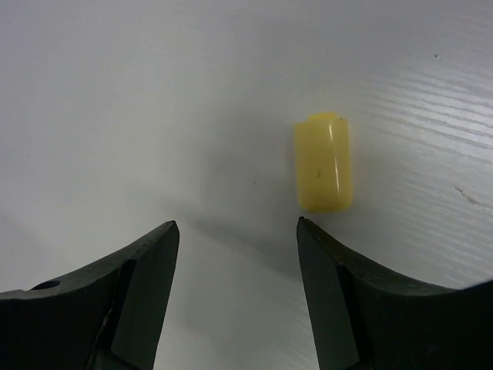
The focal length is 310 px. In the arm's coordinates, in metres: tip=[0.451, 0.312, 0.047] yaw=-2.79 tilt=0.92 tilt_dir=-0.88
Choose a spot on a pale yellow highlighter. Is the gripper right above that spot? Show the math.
Pale yellow highlighter: pixel (324, 183)
Going straight down, the gripper lands at: (247, 223)
Offset right in the picture ~ 0.043 m
Offset up in the picture ~ 0.021 m
Picture right, in the arm's axes = (cos(yaw), sin(yaw)) = (cos(-2.79), sin(-2.79)) = (-0.939, -0.344)
Picture up, in the arm's axes = (-sin(yaw), cos(yaw)) = (0.344, -0.939)
Move = offset right * picture right + offset up * picture up = 0.043 * (-0.939, -0.344) + 0.021 * (0.344, -0.939) = (-0.033, -0.035) m
Target = tip + move = (0.451, 0.312) + (-0.033, -0.035) = (0.418, 0.277) m
Distance to move = sqrt((-0.033)**2 + (-0.035)**2) = 0.048 m
Lined up (within 0.02 m)? 0.048 >= 0.02, so no
